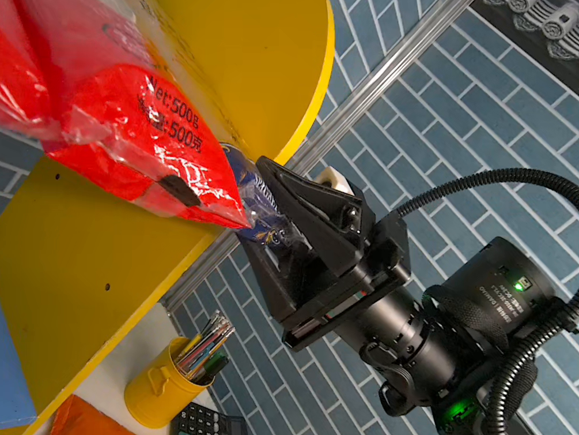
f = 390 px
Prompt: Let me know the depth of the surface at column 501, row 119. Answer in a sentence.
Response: Looking through the camera, the surface at column 501, row 119 is about 70.7 cm away.

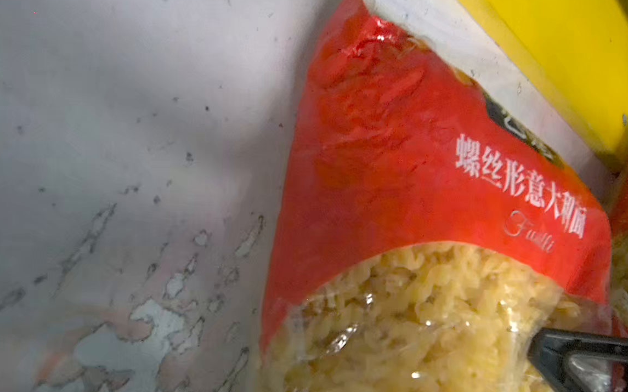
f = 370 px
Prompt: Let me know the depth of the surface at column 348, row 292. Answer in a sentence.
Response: Looking through the camera, the surface at column 348, row 292 is about 11.1 cm away.

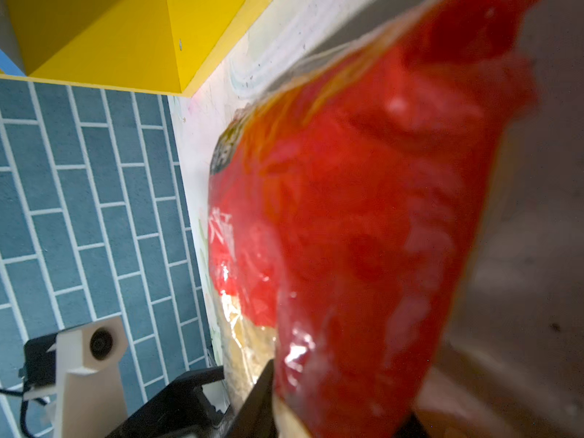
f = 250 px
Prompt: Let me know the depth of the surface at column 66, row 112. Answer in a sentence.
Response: Looking through the camera, the surface at column 66, row 112 is about 44.3 cm away.

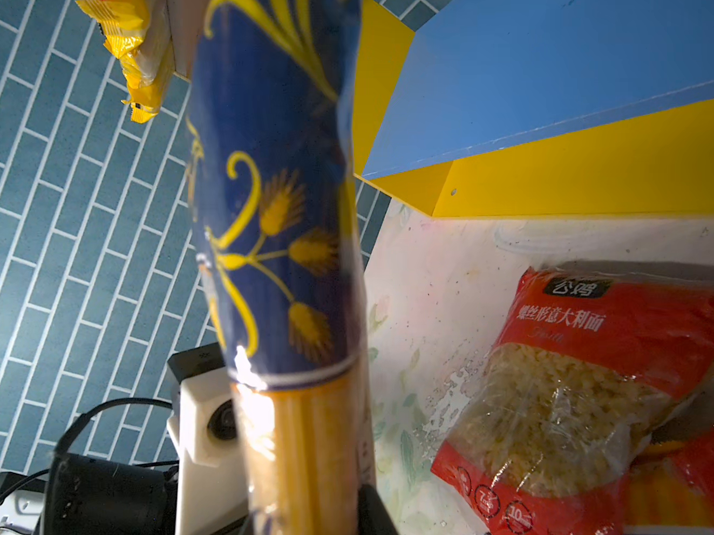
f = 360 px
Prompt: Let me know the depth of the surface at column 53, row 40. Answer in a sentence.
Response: Looking through the camera, the surface at column 53, row 40 is about 54.0 cm away.

